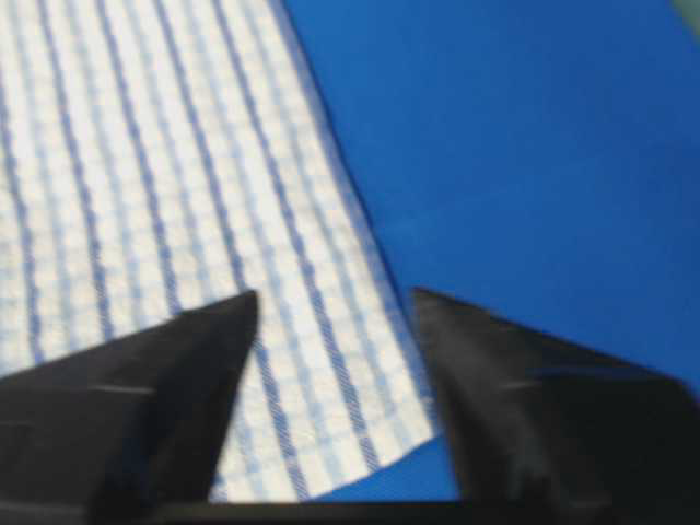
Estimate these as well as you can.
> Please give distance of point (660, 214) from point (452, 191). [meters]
0.09
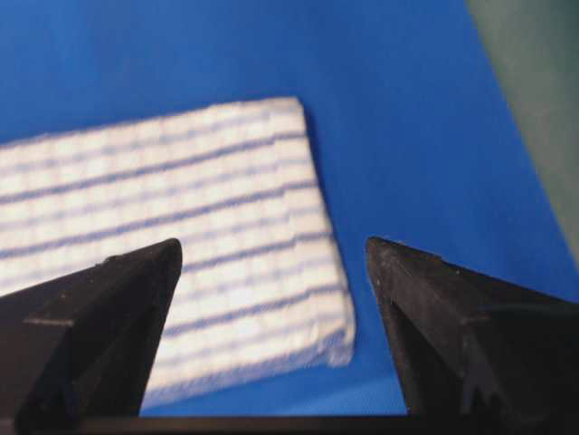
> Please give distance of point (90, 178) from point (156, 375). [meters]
0.10
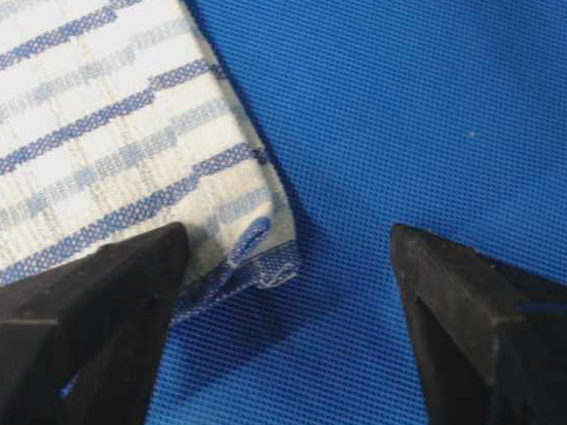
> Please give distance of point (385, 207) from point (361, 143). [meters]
0.02
